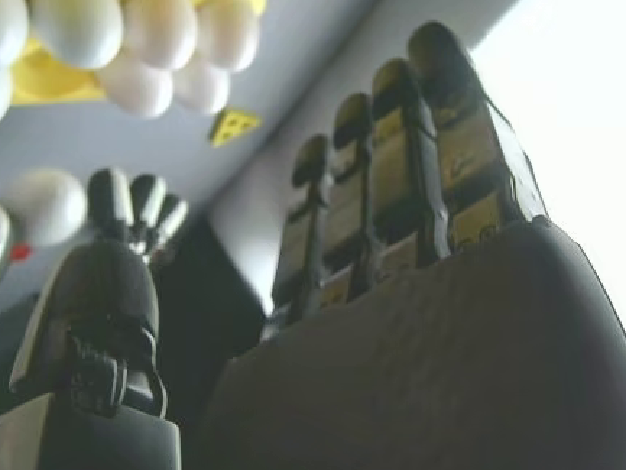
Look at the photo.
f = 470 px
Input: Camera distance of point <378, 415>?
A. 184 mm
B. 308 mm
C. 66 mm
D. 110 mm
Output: C. 66 mm
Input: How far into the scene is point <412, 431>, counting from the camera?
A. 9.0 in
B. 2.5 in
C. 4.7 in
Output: B. 2.5 in
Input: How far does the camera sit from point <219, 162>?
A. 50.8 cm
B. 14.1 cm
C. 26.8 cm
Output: A. 50.8 cm
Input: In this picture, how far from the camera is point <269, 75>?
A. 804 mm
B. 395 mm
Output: B. 395 mm
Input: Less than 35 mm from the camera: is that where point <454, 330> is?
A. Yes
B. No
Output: B. No
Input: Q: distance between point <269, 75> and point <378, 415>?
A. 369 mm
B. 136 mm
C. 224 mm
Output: A. 369 mm
